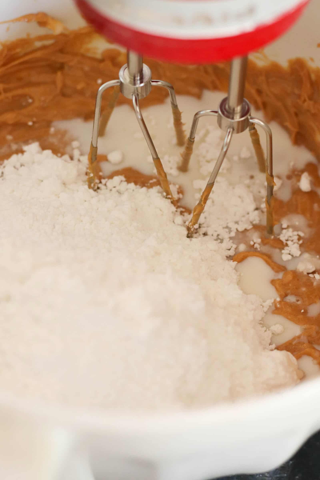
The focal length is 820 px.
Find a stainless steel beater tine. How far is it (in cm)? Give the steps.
Location: (268, 174)
Edge pixels: (263, 121), (272, 234)
Span in pixels = √((272 − 263)² + (234 − 121)²) = 113 px
Real span ≈ 5.8 cm
Distance = focal length × real span ÷ span in pixels = 820 × 5.8 ÷ 113 = 42.1 cm
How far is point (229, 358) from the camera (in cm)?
37.3
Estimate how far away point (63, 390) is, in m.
0.350
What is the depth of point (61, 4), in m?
0.458
